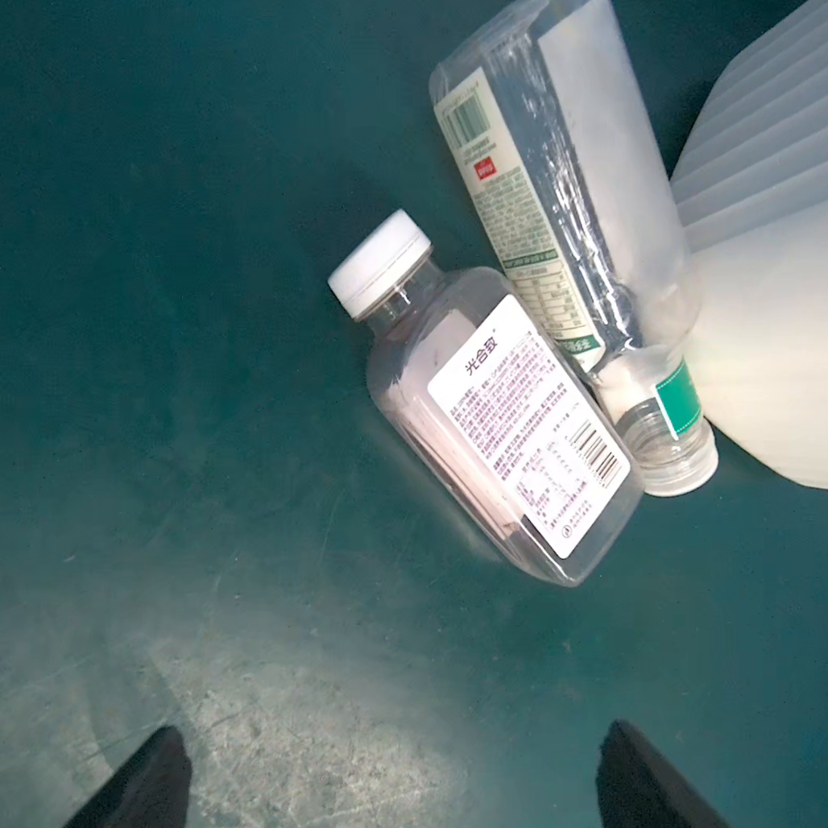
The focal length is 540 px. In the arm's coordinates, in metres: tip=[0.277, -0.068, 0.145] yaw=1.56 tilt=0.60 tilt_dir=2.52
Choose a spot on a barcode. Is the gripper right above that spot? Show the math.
Barcode: at (587, 437)
Going straight down, the gripper lands at: (261, 574)
Gap right in the image ≈ 0.126 m
Gap up in the image ≈ 0.051 m
Image right, in the arm's axes = (cos(yaw), sin(yaw)) = (cos(1.56), sin(1.56)) = (0.011, 1.000)
Image up, in the arm's axes = (-sin(yaw), cos(yaw)) = (-1.000, 0.011)
Move = gap right × image right + gap up × image up = 0.126 × (0.011, 1.000) + 0.051 × (-1.000, 0.011) = (-0.050, 0.127) m
New position = tip + move = (0.277, -0.068) + (-0.050, 0.127) = (0.227, 0.059) m
Length of the move = √((-0.050)² + 0.127²) = 0.136 m
Lined up (within 0.02 m)? 0.136 ≥ 0.02, so no
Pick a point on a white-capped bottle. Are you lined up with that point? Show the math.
White-capped bottle: at (474, 387)
Going straight down, the gripper lands at: (261, 574)
Gap right in the image ≈ 0.072 m
Gap up in the image ≈ 0.069 m
Image right, in the arm's axes = (cos(yaw), sin(yaw)) = (cos(1.56), sin(1.56)) = (0.011, 1.000)
Image up, in the arm's axes = (-sin(yaw), cos(yaw)) = (-1.000, 0.011)
Move = gap right × image right + gap up × image up = 0.072 × (0.011, 1.000) + 0.069 × (-1.000, 0.011) = (-0.068, 0.073) m
New position = tip + move = (0.277, -0.068) + (-0.068, 0.073) = (0.209, 0.005) m
Length of the move = √((-0.068)² + 0.073²) = 0.100 m
Lined up (within 0.02 m)? 0.100 ≥ 0.02, so no
